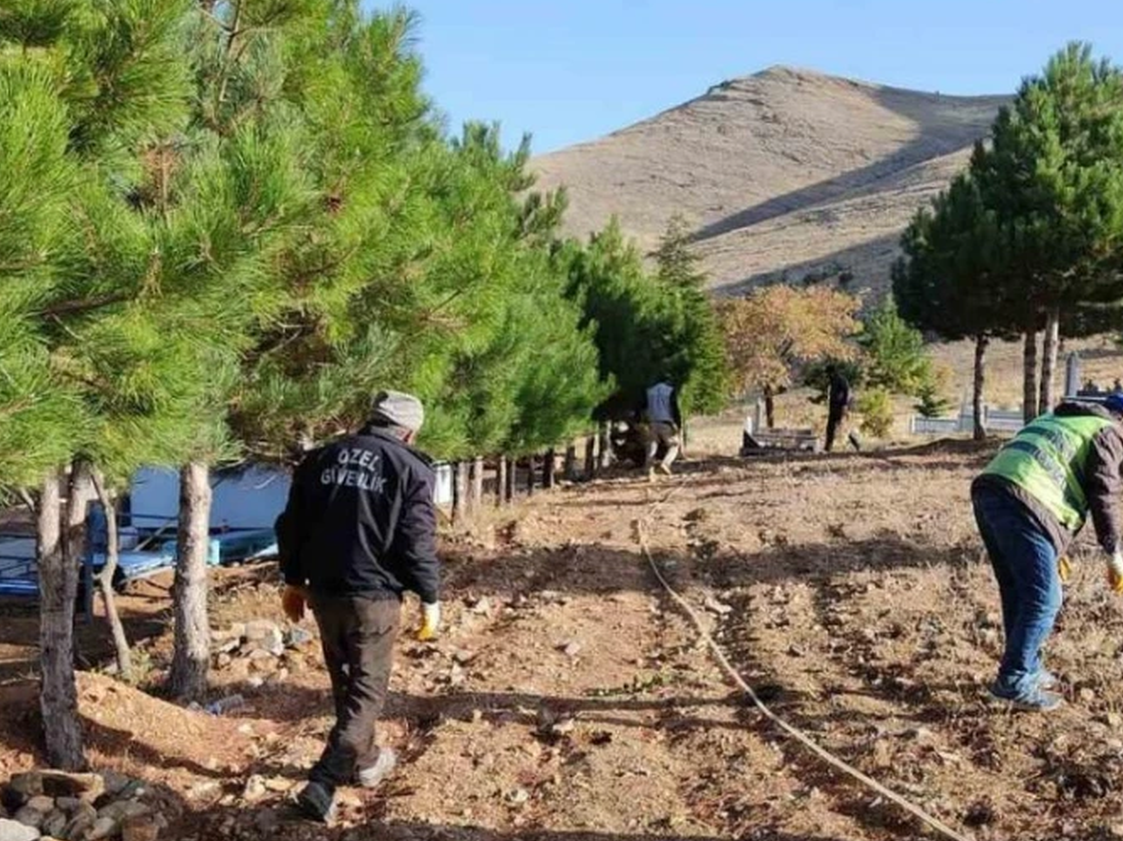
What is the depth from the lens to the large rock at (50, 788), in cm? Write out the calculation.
Opposite edges: (4, 788), (107, 785)
Real size across the view ≈ 39.4 cm
Size in the image = sqrt((107 - 4)^2 + (788 - 785)^2) = 103 px
Focal length ≈ 1200 px
Distance = focal length * real size / size in the image = 1200 * 39.4 / 103 = 459.0 cm
